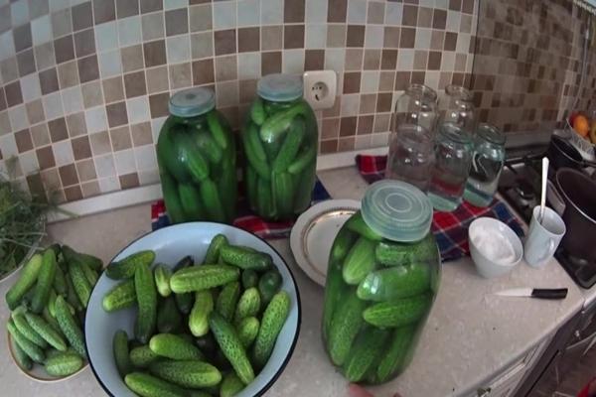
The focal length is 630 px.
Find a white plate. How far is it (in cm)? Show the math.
Pixel: (319, 235)
Edges: (302, 269), (337, 199)
Span in pixels = √((337 − 302)² + (269 − 199)²) = 78 px
Physical span ≈ 12.8 cm
Depth = focal length × physical span / span in pixels = 630 × 12.8 / 78 = 103.4 cm
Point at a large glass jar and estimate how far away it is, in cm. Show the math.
Pixel: (381, 283)
Edges: (362, 380), (401, 182)
Span in pixels = √((401 − 362)² + (380 − 182)²) = 202 px
Physical span ≈ 24.7 cm
Depth = focal length × physical span / span in pixels = 630 × 24.7 / 202 = 77.0 cm
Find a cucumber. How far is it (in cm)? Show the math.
Pixel: (145, 304)
Edges: (144, 266), (145, 342)
Span in pixels = √((145 − 144)² + (342 − 266)²) = 76 px
Physical span ≈ 10.2 cm
Depth = focal length × physical span / span in pixels = 630 × 10.2 / 76 = 84.6 cm
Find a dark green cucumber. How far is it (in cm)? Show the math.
Pixel: (270, 328)
Edges: (256, 366), (284, 291)
Span in pixels = √((284 − 256)² + (366 − 291)²) = 80 px
Physical span ≈ 10.5 cm
Depth = focal length × physical span / span in pixels = 630 × 10.5 / 80 = 82.7 cm
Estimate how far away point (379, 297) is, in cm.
76.3
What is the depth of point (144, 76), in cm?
100.3
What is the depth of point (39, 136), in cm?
99.5
